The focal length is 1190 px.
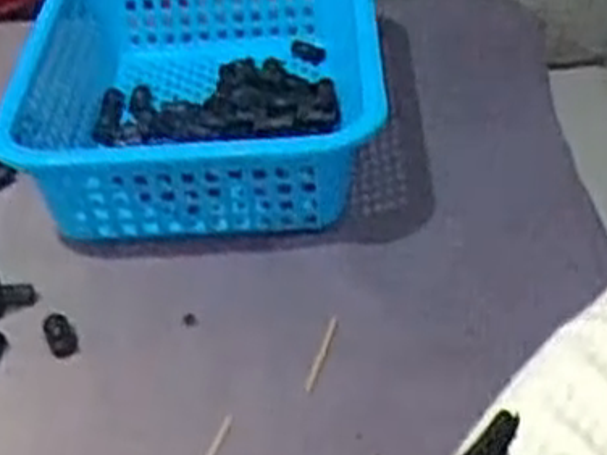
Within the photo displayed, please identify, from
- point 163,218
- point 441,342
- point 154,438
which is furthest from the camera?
point 163,218

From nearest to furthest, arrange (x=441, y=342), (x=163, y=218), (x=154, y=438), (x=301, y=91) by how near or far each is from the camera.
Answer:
(x=154, y=438), (x=441, y=342), (x=163, y=218), (x=301, y=91)

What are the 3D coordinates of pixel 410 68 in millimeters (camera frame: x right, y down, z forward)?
(74, -110, 822)

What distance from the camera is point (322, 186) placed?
668 millimetres

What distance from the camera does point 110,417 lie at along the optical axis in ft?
1.910

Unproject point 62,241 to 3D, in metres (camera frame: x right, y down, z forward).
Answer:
(-0.142, 0.008, 0.704)

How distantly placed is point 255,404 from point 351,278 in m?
0.105

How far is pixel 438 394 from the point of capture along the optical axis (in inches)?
23.31

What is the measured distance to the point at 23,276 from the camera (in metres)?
0.681

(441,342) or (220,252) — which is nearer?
(441,342)

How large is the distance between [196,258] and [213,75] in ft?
0.660

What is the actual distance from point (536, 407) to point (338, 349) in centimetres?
32.7

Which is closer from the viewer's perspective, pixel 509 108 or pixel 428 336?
pixel 428 336

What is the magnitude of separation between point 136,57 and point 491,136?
303 mm

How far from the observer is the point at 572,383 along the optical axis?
11.30 inches

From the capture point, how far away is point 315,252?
26.79 inches

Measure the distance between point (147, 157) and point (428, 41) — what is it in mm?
270

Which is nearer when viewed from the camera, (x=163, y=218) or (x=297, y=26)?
(x=163, y=218)

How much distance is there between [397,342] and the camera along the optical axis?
24.35 inches

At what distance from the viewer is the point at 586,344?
0.976 ft

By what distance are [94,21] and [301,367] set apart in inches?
15.25

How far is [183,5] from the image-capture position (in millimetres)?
890

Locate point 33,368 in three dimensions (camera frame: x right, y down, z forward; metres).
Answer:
(-0.138, 0.072, 0.615)
